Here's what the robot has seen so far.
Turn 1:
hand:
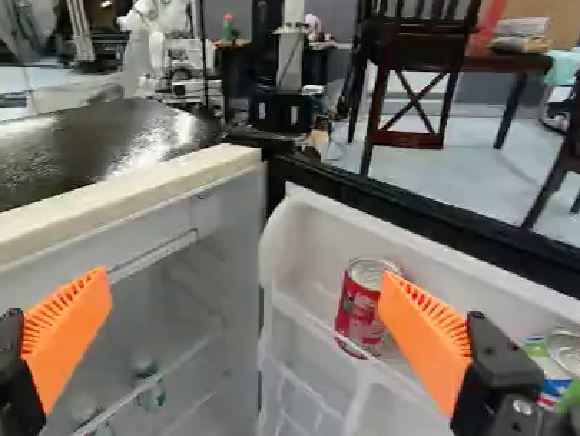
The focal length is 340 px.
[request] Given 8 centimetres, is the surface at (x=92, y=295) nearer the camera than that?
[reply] No
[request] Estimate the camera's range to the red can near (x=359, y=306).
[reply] 36 centimetres
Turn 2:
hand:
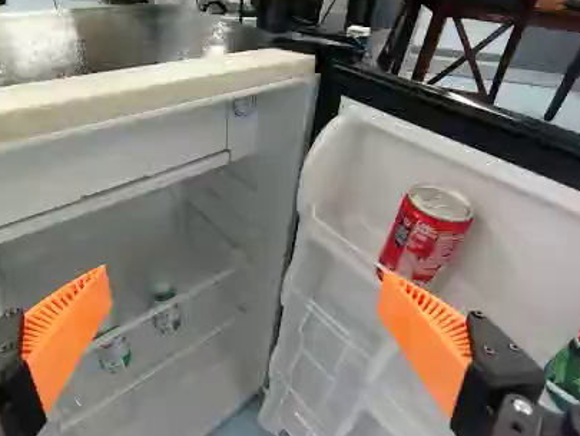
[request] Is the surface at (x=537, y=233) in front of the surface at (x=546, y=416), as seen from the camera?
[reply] No
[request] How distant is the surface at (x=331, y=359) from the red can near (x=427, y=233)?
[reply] 26 centimetres
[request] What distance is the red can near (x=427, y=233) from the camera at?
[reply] 31 centimetres
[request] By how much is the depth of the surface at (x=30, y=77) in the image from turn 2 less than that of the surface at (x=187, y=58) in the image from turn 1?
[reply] 217 centimetres
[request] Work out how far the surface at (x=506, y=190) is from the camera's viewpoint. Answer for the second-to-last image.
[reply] 225 centimetres
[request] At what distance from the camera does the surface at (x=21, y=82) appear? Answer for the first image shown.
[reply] 451 centimetres
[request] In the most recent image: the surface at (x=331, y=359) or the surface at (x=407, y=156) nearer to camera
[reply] The surface at (x=407, y=156)
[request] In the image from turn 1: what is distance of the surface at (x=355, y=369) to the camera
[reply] 42 centimetres
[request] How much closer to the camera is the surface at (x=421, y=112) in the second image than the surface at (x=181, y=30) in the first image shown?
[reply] 202 centimetres
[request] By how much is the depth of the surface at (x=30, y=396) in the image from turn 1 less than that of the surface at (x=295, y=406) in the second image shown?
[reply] 53 centimetres
